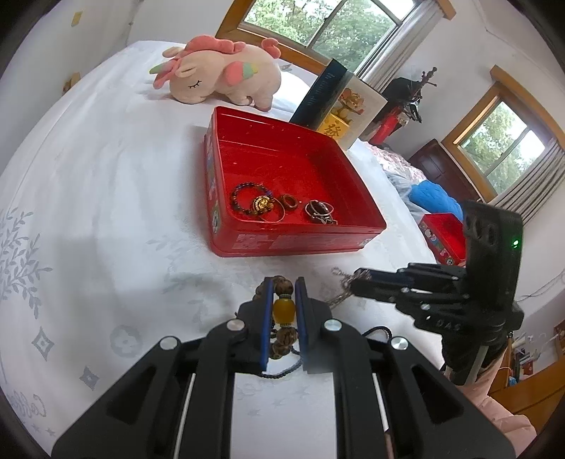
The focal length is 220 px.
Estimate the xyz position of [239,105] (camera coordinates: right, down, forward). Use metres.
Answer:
(-0.107, -0.310, 0.458)

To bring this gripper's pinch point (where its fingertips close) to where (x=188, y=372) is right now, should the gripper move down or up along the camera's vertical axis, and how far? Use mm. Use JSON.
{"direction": "down", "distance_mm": 18}

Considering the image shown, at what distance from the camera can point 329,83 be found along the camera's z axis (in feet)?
1.405

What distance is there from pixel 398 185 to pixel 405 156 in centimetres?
209.8

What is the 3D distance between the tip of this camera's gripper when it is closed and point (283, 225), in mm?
90

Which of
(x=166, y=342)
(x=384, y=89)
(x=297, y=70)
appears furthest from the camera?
(x=384, y=89)

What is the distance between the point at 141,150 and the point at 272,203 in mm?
217

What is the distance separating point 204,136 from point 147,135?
0.325 feet

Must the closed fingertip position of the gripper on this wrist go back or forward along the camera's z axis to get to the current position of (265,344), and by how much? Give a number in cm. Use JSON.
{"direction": "back", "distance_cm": 5.7}

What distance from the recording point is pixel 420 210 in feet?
2.666

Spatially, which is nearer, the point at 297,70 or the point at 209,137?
the point at 209,137

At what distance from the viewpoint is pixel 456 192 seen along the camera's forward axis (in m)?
1.991

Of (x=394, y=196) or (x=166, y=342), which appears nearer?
(x=166, y=342)

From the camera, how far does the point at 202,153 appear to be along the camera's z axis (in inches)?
12.16

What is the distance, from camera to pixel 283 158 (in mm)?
405

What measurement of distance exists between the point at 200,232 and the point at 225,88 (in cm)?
35.2

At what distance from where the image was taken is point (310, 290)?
26.1 cm

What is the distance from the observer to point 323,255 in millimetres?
306

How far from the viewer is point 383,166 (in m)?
1.828

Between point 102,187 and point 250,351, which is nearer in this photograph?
point 250,351

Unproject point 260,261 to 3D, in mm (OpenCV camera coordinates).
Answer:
(-28, 35, 252)

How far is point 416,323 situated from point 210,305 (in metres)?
0.185

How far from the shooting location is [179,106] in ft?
1.169

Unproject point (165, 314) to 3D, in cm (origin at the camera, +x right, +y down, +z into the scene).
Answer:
(-10.9, 7.7, 17.0)

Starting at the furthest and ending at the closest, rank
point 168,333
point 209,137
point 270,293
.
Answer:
point 209,137
point 168,333
point 270,293

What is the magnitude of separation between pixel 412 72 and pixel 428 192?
6.531ft

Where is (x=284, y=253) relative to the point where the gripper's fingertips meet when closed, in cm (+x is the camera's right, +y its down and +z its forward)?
(0.2, -0.8, 13.8)
